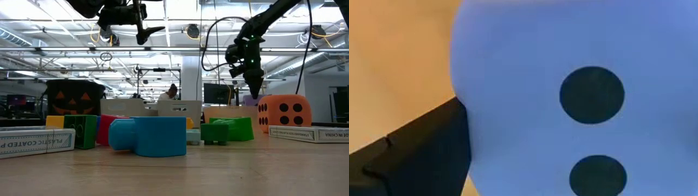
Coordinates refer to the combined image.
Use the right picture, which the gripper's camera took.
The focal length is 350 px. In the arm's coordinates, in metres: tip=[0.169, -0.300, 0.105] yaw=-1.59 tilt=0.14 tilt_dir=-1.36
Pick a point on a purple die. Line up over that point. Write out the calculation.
Purple die: pixel (585, 89)
Where the gripper would land: (589, 107)
Gap right in the image ≈ -0.005 m
Gap up in the image ≈ 0.014 m
Image right, in the arm's axes = (cos(yaw), sin(yaw)) = (cos(-1.59), sin(-1.59)) = (-0.019, -1.000)
Image up, in the arm's axes = (-sin(yaw), cos(yaw)) = (1.000, -0.019)
Move = gap right × image right + gap up × image up = -0.005 × (-0.019, -1.000) + 0.014 × (1.000, -0.019) = (0.014, 0.005) m
New position = tip + move = (0.169, -0.300) + (0.014, 0.005) = (0.183, -0.295) m
Length of the move = √(0.014² + 0.005²) = 0.015 m
Lined up before moving (within 0.02 m)? 0.015 < 0.02, so yes
